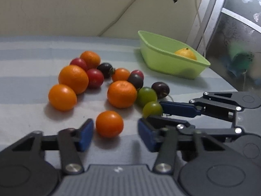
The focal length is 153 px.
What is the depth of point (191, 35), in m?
0.620
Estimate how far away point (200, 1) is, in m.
0.534
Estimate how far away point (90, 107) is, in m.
0.191
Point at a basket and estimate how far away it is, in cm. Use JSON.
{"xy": [166, 64], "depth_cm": 31.1}
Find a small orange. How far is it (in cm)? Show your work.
Location: (109, 124)
Edge pixels: (109, 110), (109, 138)
Apparent size = 138 − 110 = 28 px
True size ≈ 2.9 cm
Distance = focal length × true size ÷ apparent size = 153 × 2.9 ÷ 28 = 15.8 cm
